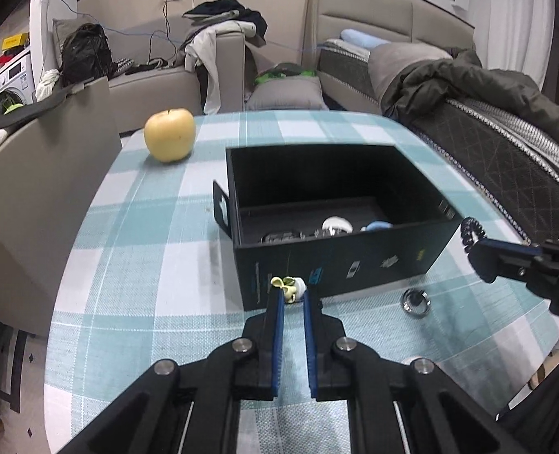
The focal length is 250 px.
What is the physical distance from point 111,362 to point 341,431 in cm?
16.8

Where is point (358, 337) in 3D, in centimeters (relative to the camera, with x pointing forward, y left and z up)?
(16.4, -5.7, -8.1)

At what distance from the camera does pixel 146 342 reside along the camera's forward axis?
0.151 metres

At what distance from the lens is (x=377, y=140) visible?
16.49 inches

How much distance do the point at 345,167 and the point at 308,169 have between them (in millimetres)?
40

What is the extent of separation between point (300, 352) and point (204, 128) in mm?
397

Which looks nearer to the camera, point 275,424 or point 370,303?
point 275,424

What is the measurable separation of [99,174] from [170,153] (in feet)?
0.544

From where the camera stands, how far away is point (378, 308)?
18.2 centimetres

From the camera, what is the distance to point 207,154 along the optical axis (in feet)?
1.117

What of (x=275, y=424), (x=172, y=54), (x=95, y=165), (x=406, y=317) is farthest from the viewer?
(x=172, y=54)

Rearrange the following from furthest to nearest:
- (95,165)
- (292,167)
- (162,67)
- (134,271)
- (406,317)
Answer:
(162,67) > (95,165) > (292,167) > (134,271) > (406,317)

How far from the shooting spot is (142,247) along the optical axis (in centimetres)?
21.5

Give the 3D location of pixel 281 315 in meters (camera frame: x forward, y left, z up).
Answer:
(0.098, -0.001, -0.036)

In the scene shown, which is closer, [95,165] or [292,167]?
[292,167]

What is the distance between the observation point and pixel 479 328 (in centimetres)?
16.1

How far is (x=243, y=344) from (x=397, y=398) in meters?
0.055

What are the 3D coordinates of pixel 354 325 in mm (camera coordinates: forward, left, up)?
(171, -56, -74)

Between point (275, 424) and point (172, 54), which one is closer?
point (275, 424)

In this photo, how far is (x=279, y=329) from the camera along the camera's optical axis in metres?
0.088

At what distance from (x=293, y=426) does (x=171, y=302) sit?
5.00 inches

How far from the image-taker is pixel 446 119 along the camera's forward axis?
61.7cm

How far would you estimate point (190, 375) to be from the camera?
0.066 m
